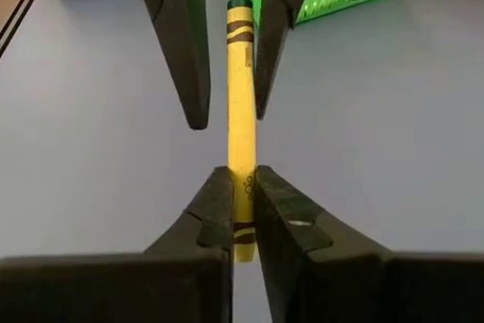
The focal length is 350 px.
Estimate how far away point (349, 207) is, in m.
0.192
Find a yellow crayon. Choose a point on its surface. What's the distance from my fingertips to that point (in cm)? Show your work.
Where the fingertips would meet: at (243, 189), depth ≈ 10.9 cm
Yellow crayon: at (242, 121), depth ≈ 10.5 cm
Ahead = object depth - fingertip depth = 10.5 - 10.9 = -0.4 cm
Right of the fingertips ≈ -0.1 cm
Down from the fingertips ≈ -2.1 cm
Distance = √(ahead² + right² + down²) = √((-0.4)² + (-0.1)² + (-2.1)²) = 2.1 cm
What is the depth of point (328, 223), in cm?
7.0
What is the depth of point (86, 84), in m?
0.287
